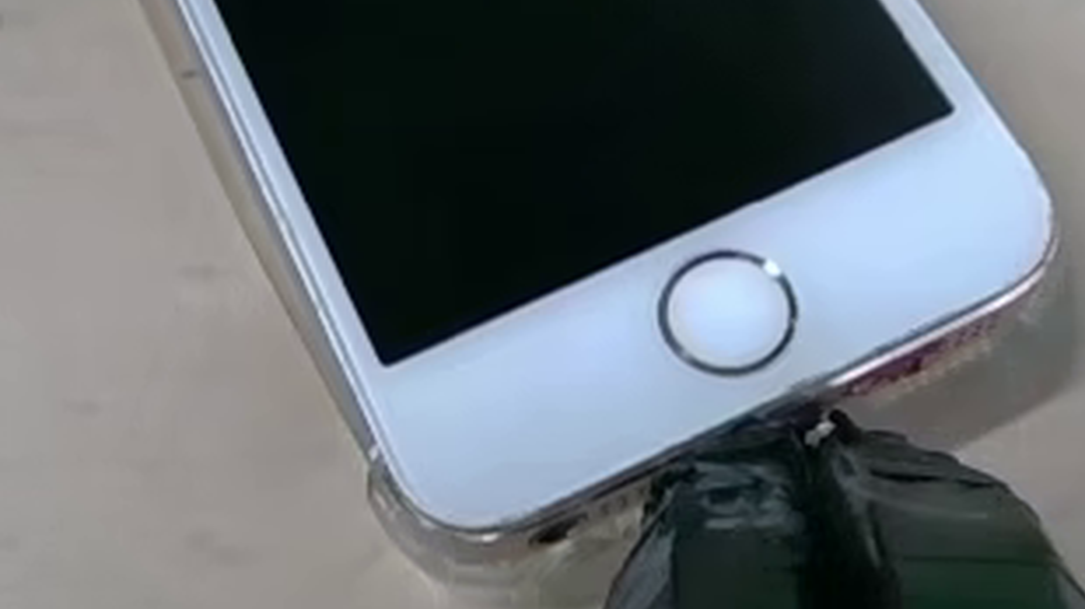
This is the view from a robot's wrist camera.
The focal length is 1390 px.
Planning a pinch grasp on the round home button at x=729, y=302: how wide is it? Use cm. 1.1 cm
